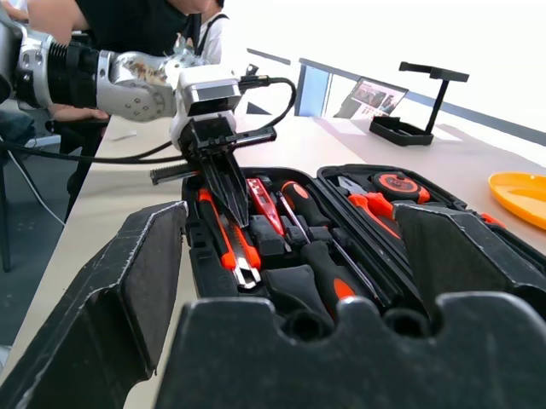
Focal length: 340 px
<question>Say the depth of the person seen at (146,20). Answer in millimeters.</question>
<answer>About 933mm.</answer>
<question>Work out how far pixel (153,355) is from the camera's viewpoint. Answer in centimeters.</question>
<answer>About 6.8cm.</answer>
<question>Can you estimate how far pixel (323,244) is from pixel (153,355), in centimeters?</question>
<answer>About 20.7cm.</answer>
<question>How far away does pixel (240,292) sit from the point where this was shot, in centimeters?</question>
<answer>About 22.5cm.</answer>
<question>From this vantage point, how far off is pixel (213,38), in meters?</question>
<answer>About 1.158m.</answer>
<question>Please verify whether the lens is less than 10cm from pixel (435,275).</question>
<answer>Yes.</answer>
